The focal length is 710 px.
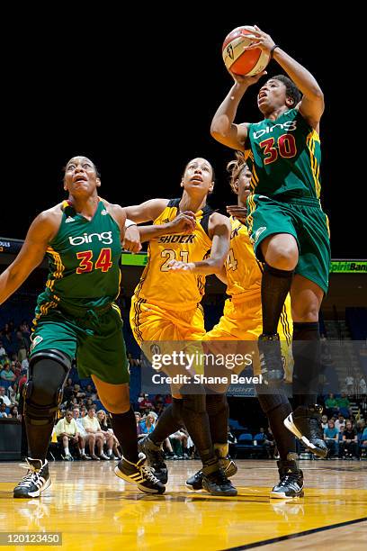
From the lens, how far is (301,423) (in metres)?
4.23

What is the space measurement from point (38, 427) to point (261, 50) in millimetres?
2637

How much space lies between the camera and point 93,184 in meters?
4.69

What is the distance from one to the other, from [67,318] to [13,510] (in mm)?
1308

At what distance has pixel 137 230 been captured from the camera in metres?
4.84

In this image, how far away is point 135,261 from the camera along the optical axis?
21891 mm

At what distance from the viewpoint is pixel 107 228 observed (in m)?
4.64

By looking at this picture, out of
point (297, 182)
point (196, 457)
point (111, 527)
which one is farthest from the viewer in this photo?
point (196, 457)

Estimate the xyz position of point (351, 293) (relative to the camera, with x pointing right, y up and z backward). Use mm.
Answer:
(6111, -639, -26000)

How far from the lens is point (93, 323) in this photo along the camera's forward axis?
4.50m

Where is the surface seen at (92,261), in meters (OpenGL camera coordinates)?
(-0.58, 0.09, -4.51)

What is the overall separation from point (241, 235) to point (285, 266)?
71.5 inches

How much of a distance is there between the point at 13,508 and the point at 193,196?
273cm

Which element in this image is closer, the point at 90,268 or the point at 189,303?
the point at 90,268

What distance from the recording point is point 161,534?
109 inches

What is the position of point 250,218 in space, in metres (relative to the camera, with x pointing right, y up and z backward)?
(0.42, 0.35, -4.43)

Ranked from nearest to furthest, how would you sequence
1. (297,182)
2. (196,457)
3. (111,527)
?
(111,527) < (297,182) < (196,457)

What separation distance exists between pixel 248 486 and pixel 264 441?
40.5 ft

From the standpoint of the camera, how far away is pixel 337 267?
22219 millimetres

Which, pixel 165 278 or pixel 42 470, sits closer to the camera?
pixel 42 470

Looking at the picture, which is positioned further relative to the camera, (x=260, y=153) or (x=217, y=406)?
(x=217, y=406)

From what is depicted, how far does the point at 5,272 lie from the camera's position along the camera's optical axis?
4430mm

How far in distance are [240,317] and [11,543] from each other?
3397 millimetres
